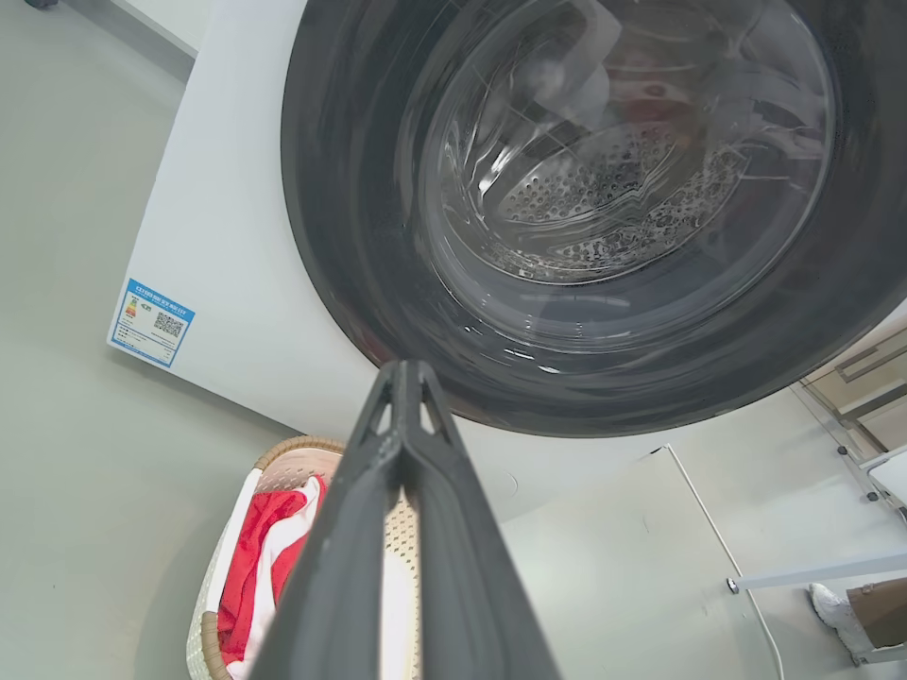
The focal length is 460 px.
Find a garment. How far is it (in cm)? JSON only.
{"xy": [282, 511], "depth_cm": 45.2}
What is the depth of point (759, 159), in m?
0.332
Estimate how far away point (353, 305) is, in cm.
41.1
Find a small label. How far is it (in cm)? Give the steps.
Location: (152, 322)
Edges: (120, 309), (182, 338)
Size in pixels = √((182 − 120)² + (338 − 309)²) = 68 px
Physical size ≈ 7.3 cm
Depth = focal length × physical size ÷ size in pixels = 460 × 7.3 ÷ 68 = 49.4 cm
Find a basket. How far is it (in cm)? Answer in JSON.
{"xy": [303, 456], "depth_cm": 46.7}
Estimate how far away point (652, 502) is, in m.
1.195
